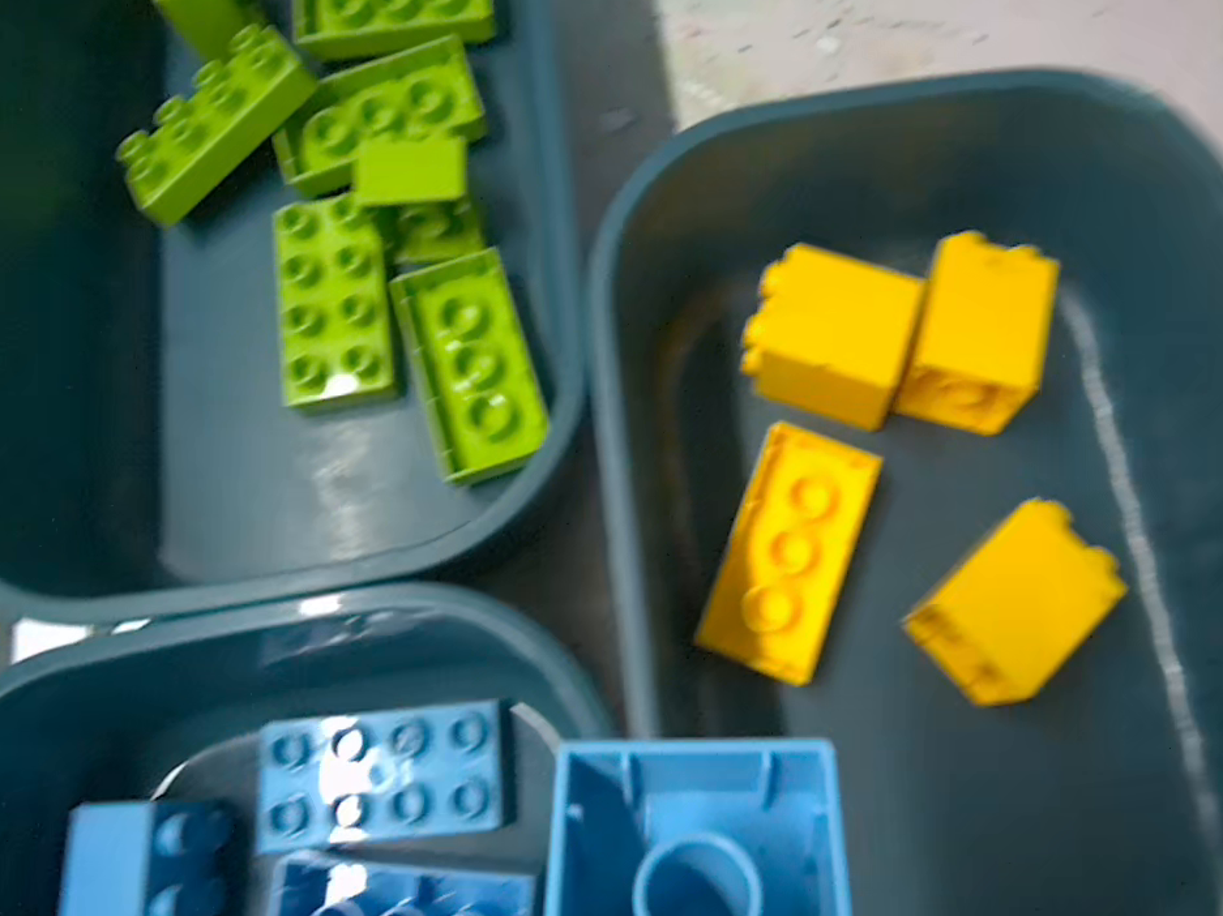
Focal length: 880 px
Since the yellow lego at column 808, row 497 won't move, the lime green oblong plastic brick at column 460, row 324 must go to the right in the image to meet it.
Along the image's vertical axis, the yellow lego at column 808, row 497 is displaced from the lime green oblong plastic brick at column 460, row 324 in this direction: down.
